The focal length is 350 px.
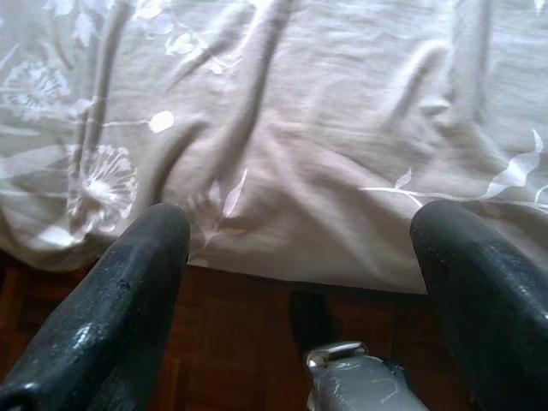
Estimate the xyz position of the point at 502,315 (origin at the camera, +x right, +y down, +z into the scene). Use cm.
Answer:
(4.2, 2.0, 6.4)

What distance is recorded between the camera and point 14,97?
1.060ft

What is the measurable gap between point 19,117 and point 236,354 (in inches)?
23.72

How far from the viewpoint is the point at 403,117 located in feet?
0.974

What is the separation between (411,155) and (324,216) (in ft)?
0.291

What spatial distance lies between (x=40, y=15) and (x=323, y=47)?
274 mm

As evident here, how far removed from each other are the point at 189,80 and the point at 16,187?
7.28 inches

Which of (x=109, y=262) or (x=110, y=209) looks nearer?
(x=109, y=262)

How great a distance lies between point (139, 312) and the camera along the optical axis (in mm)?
64

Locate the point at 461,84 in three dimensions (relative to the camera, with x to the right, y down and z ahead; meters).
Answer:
(0.161, -0.106, 0.300)

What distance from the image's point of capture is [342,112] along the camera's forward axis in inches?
11.84

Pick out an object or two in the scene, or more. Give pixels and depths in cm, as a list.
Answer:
- wooden floor (240, 342): 74.6 cm

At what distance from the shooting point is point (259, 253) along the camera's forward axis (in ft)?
1.063

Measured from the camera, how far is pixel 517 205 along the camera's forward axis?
278 mm

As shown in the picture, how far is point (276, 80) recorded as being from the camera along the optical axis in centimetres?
31.0

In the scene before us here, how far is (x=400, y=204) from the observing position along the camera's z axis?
287 mm

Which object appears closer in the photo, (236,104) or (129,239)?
(129,239)
